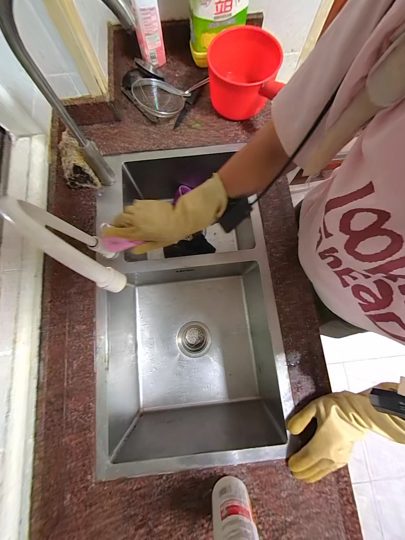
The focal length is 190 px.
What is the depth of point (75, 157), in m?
0.436
